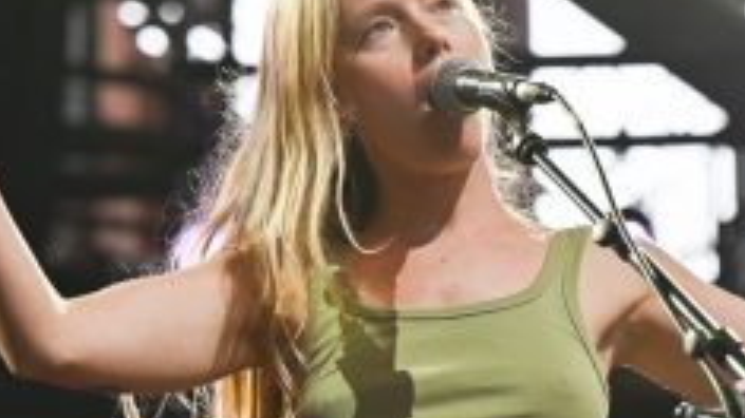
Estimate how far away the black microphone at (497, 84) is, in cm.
262.5
